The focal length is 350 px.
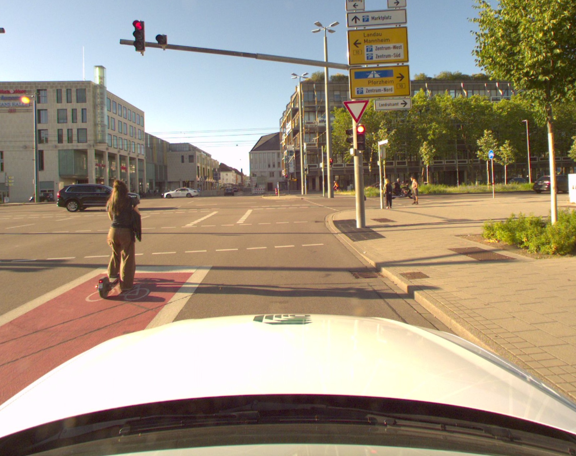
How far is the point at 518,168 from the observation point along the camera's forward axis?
229 ft

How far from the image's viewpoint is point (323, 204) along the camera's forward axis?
23.1m

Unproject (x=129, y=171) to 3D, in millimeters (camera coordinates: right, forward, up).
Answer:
(-35260, 75417, 12331)

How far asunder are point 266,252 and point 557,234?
18.0 feet

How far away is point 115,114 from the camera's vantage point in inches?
2685

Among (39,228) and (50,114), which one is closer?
(39,228)

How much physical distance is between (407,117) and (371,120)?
6.12m

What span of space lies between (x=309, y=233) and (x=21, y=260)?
701 cm

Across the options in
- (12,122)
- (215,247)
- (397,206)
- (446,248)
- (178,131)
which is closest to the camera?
(446,248)

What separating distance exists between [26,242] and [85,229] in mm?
2943

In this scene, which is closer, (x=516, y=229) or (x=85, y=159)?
(x=516, y=229)

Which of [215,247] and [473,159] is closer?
[215,247]

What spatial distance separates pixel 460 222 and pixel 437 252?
5.00m

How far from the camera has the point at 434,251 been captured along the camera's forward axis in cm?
721

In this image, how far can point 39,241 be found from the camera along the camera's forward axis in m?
9.64

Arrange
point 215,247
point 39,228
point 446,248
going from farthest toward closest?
point 39,228 > point 215,247 > point 446,248

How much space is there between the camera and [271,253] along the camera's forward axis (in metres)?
7.75

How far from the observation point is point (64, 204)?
2155 cm

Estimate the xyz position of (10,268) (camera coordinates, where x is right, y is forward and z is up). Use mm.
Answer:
(-5187, 6505, -728)

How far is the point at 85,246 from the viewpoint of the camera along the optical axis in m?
8.83

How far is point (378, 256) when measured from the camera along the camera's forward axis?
702 centimetres

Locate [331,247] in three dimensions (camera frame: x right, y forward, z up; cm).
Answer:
(100, 832, -41)

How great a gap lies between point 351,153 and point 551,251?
5691 cm
